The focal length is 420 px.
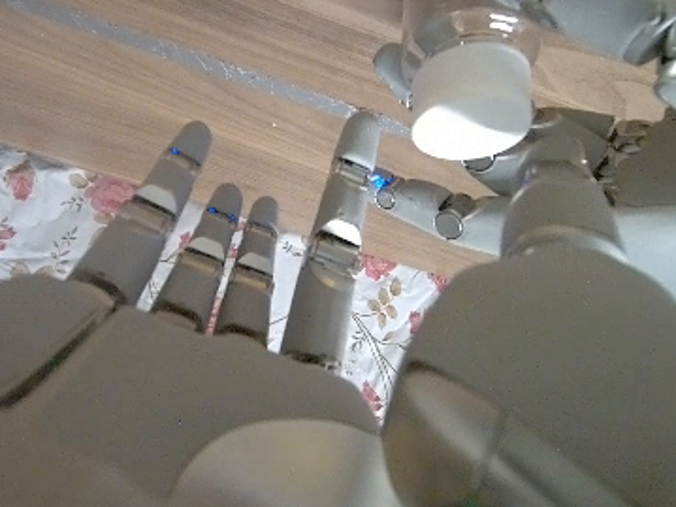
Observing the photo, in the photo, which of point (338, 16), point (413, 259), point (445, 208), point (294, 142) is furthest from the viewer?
point (413, 259)

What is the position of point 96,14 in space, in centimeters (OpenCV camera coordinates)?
(-17.1, -15.7, 27.2)

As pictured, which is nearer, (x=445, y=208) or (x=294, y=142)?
(x=445, y=208)

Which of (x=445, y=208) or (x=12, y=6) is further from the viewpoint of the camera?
(x=12, y=6)

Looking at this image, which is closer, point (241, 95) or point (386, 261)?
point (241, 95)

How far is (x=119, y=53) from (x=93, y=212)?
25.4cm

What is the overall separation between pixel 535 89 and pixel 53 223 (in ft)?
1.70

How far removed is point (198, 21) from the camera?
0.893ft

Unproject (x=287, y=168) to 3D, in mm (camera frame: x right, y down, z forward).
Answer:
(-54, -81, 426)

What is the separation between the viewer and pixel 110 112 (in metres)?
0.37

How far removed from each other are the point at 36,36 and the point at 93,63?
0.04m

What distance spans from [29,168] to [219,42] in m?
0.35

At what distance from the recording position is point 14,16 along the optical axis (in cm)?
27.9

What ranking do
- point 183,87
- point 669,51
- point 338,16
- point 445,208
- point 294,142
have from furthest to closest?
point 294,142 → point 183,87 → point 338,16 → point 445,208 → point 669,51

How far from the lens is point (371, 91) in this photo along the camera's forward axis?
12.48 inches

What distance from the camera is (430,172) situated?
1.324 ft

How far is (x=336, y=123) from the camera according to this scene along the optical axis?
1.158ft

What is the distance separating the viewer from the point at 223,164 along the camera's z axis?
0.43 m

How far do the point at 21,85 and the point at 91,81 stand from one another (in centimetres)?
8.1

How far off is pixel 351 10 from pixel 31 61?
27.5cm

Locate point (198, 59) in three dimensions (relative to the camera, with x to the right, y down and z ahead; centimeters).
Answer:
(-10.6, -13.6, 30.2)

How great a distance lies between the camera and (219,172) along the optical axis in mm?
449

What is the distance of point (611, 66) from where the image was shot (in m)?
0.28
